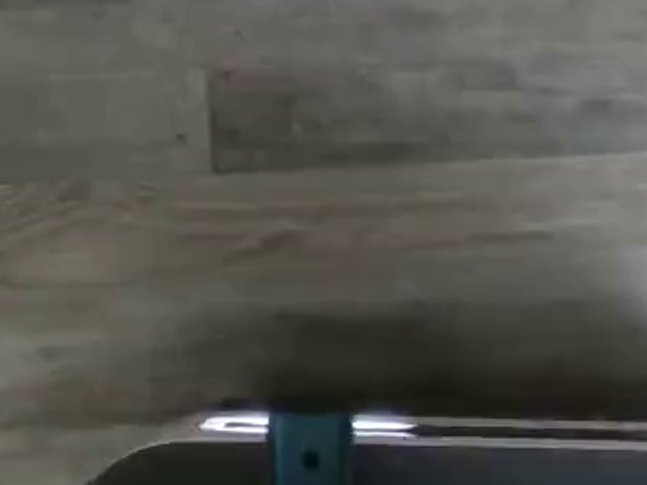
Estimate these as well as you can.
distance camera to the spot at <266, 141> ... 37 inches
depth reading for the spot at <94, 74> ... 37 inches
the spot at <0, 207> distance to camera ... 38 inches
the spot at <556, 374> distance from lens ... 36 inches
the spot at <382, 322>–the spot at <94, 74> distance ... 12 inches
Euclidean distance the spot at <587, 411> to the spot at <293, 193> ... 11 inches
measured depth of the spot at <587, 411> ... 36 inches
